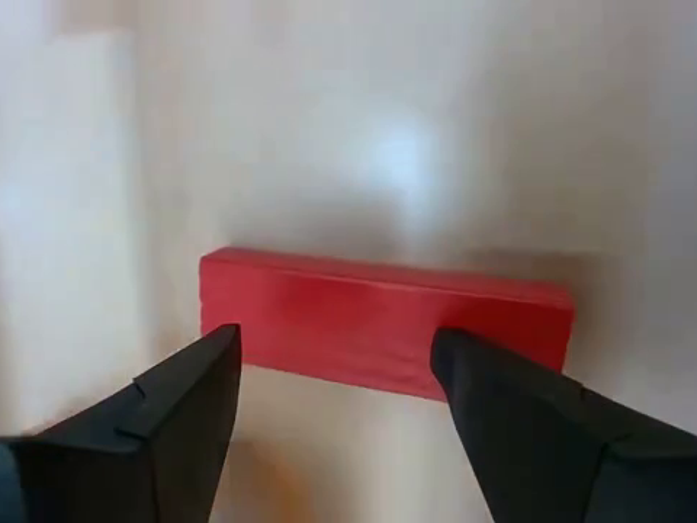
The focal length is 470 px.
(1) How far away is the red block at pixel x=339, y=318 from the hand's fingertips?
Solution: 0.011 meters.
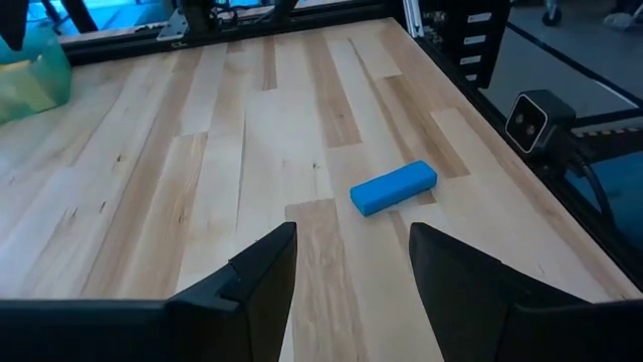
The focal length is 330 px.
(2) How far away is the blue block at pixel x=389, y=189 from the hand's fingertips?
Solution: 0.175 meters.
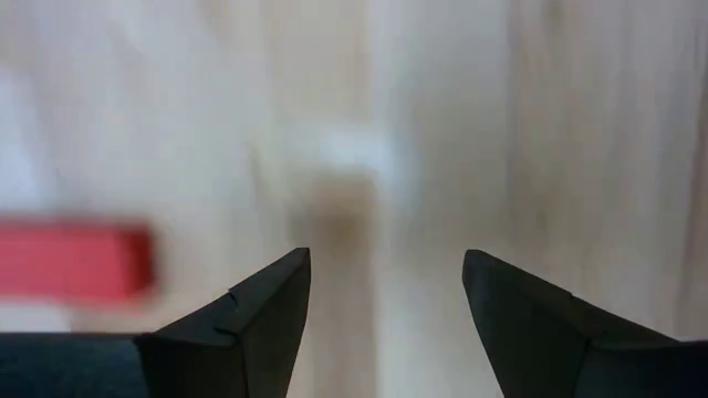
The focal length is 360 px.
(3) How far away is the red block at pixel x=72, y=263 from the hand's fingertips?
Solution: 0.114 meters.
